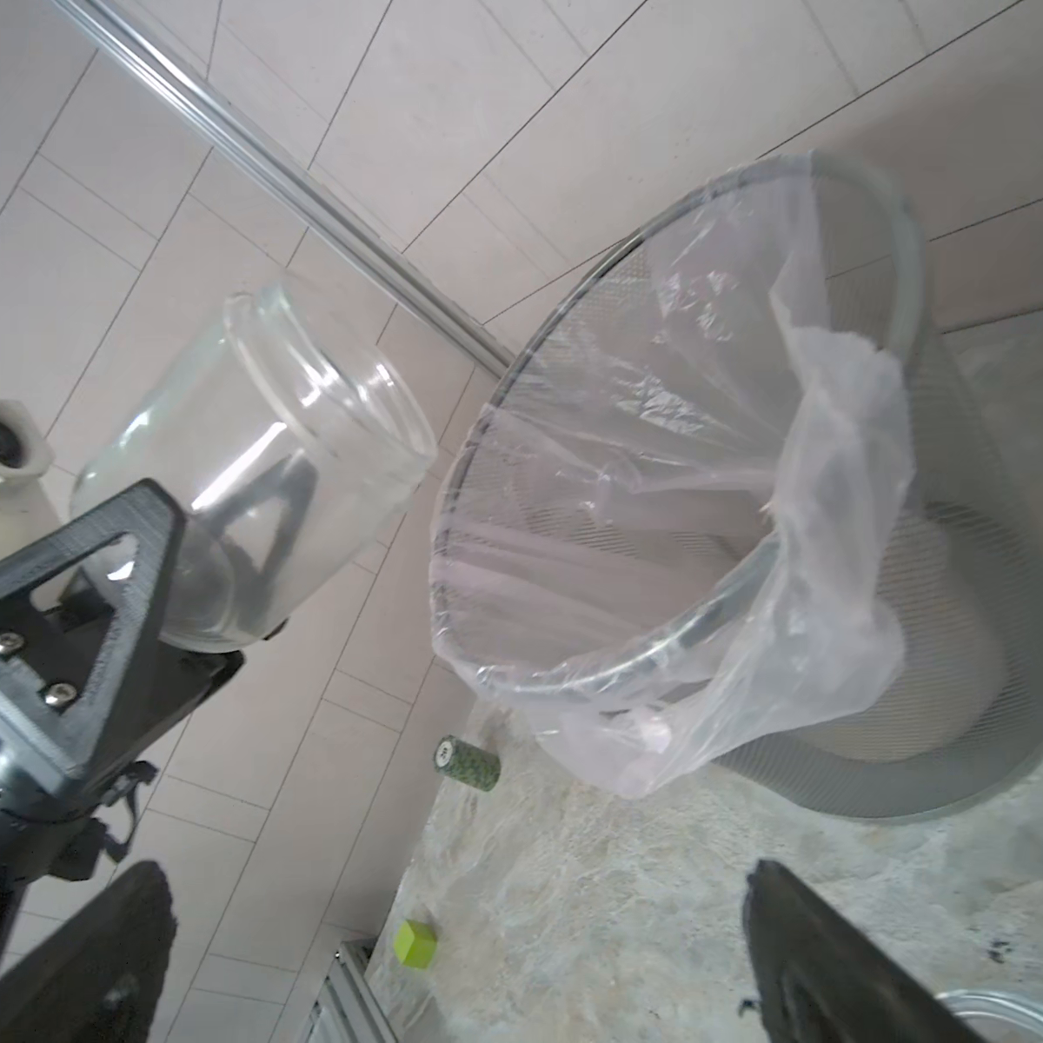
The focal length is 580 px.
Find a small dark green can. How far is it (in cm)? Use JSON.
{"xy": [464, 761], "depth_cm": 63.9}
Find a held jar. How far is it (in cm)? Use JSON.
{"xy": [272, 453], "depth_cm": 19.1}
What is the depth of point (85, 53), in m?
0.599
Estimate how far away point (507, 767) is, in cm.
65.5
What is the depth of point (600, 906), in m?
0.491
